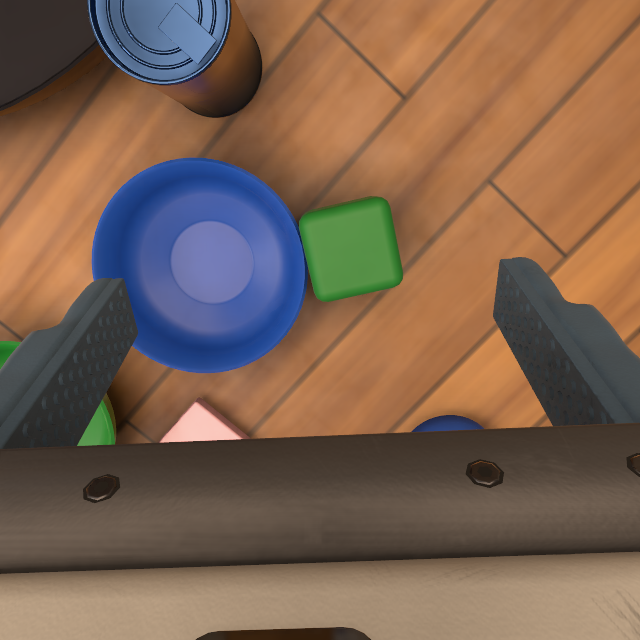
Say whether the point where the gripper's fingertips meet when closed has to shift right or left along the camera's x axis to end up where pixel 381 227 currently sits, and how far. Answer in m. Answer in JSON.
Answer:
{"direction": "right", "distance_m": 0.040}

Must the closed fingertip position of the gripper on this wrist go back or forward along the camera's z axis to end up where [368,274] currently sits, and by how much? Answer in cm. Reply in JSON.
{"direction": "forward", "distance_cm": 16.9}

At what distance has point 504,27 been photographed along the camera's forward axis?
35.2 centimetres

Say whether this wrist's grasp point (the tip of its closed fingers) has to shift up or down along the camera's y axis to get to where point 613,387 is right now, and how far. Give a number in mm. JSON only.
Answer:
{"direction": "down", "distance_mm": 20}

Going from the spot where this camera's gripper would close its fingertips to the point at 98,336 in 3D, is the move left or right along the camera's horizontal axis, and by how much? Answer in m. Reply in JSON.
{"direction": "left", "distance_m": 0.055}

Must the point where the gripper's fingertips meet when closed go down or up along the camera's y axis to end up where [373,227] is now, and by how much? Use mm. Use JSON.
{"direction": "up", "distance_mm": 49}

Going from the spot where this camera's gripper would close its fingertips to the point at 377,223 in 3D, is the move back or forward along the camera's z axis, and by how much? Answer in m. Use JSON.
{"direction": "forward", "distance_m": 0.162}

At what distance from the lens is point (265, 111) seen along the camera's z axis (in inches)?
14.43

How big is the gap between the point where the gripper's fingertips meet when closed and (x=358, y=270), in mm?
173

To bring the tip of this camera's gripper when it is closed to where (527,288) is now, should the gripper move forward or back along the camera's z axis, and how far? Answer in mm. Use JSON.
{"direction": "back", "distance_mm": 24}

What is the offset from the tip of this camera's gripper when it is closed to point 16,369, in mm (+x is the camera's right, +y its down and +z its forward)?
(-65, 18, -44)

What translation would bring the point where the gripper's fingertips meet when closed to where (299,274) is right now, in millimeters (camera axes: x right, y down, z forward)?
(-11, -23, 188)

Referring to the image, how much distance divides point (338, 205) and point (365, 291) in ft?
0.183

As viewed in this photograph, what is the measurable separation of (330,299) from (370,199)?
0.066 m

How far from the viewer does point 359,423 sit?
1.375ft

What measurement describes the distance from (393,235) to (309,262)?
0.178ft

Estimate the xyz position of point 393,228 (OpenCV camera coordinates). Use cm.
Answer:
(4.5, -5.6, 33.0)

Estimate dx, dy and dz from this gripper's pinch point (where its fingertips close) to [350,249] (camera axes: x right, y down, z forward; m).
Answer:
(0.021, -0.036, 0.166)

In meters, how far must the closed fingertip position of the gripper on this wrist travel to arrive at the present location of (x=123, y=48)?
0.173

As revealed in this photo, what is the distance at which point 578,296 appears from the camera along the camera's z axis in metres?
0.393
